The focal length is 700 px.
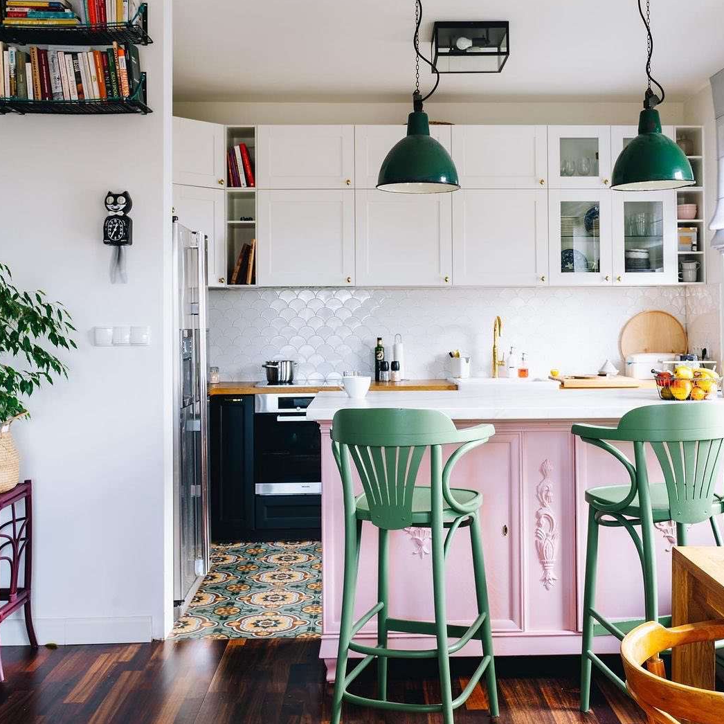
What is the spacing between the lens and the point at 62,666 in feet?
8.56

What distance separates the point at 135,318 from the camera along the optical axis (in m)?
2.85

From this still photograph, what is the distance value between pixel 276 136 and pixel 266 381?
1553mm

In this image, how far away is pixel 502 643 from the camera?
249cm

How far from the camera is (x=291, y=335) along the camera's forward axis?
4751mm

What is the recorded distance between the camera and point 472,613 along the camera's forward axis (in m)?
2.51

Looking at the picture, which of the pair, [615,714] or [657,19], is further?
[657,19]

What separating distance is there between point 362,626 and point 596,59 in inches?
135

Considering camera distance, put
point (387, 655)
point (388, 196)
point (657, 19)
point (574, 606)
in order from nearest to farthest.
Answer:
1. point (387, 655)
2. point (574, 606)
3. point (657, 19)
4. point (388, 196)

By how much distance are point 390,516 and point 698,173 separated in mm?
3723

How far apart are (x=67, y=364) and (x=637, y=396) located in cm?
233

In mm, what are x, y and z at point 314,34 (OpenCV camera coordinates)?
(-249, -1717, 3653)

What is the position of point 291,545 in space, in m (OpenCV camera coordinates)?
(-0.42, 1.08, 4.11)

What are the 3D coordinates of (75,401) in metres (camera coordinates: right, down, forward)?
(-1.18, 0.16, 2.86)

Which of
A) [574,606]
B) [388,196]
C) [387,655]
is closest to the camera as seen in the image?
[387,655]

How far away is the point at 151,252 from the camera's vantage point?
285 cm

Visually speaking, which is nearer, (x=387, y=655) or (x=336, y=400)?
(x=387, y=655)

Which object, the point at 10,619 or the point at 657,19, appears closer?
the point at 10,619

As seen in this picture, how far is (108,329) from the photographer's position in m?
2.83

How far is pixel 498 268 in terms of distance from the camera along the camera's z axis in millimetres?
4473

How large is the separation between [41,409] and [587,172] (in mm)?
3515

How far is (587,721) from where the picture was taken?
219 centimetres

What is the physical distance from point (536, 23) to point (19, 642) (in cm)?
371
